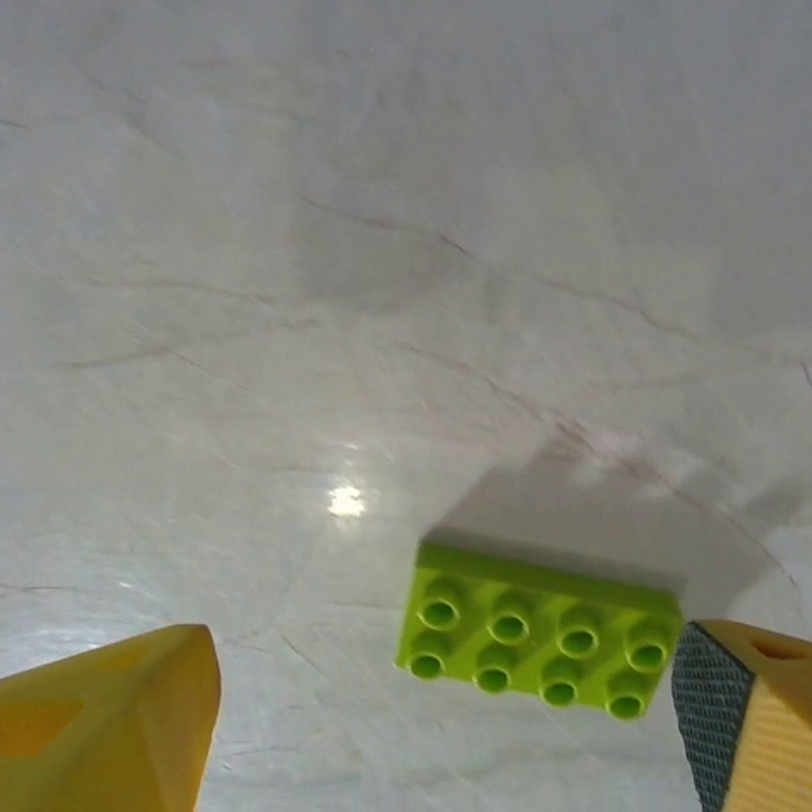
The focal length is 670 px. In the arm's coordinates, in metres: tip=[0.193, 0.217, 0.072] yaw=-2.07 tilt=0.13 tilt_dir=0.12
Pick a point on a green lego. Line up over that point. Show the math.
Green lego: pixel (503, 625)
Spot straight below the gripper: (465, 468)
Gap right in the picture ≈ 0.009 m
Gap up in the picture ≈ -0.035 m
Picture right, in the arm's axes = (cos(yaw), sin(yaw)) = (cos(-2.07), sin(-2.07)) = (-0.479, -0.878)
Picture up, in the arm's axes = (-sin(yaw), cos(yaw)) = (0.878, -0.479)
Move = gap right × picture right + gap up × picture up = 0.009 × (-0.479, -0.878) + (-0.035) × (0.878, -0.479) = (-0.035, 0.009) m
Goal = tip + move = (0.193, 0.217) + (-0.035, 0.009) = (0.158, 0.226) m
Distance to move = √((-0.035)² + 0.009²) = 0.036 m
Already lined up (within 0.02 m)? 0.036 ≥ 0.02, so no
